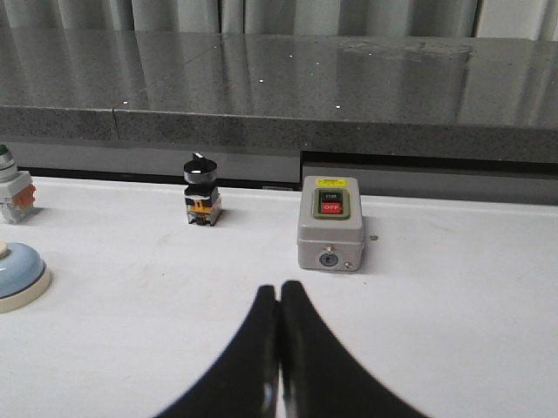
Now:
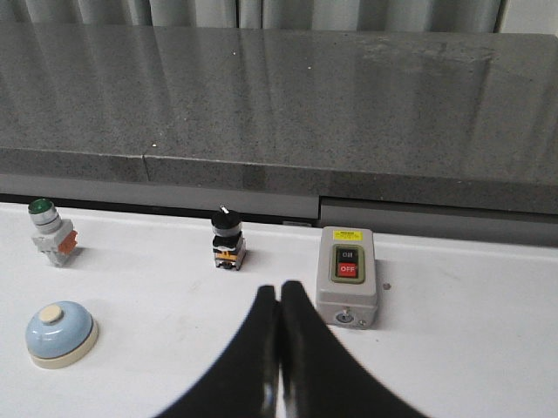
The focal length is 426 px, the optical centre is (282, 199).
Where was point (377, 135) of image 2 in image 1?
[360, 97]
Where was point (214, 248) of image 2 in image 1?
[187, 199]
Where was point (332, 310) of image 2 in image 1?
[315, 250]
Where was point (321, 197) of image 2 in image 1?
[302, 153]
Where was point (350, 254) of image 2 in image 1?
[334, 196]
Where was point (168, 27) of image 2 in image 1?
[150, 31]
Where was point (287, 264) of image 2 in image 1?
[266, 220]
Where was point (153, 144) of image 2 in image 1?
[125, 102]
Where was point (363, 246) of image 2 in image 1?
[347, 190]
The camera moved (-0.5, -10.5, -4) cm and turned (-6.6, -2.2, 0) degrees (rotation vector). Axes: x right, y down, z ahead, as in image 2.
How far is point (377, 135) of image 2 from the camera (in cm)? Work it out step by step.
In image 1: (360, 97)
Lens distortion: small
With the camera's turn undone = (360, 97) rotated by (6.6, 2.2, 0) degrees = (380, 42)
Shift in y = 42 - 135 = -93 px
Pixels from centre = 42 - 199 = -157 px
Depth = (focal length * move down - pixels from centre * move ahead) / shift = (426 * (-10.5) - (-157) * (-4)) / (-93) = (-4473 - 628) / (-93) = -5101 / (-93) = 54.8 cm
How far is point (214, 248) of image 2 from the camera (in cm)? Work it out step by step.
In image 1: (187, 199)
Lens distortion: small
With the camera's turn undone = (187, 199) rotated by (6.6, 2.2, 0) degrees = (203, 150)
Shift in y = 150 - 248 = -98 px
Pixels from centre = 150 - 199 = -49 px
Depth = (focal length * move down - pixels from centre * move ahead) / shift = (426 * (-10.5) - (-49) * (-4)) / (-98) = (-4473 - 196) / (-98) = -4669 / (-98) = 47.6 cm
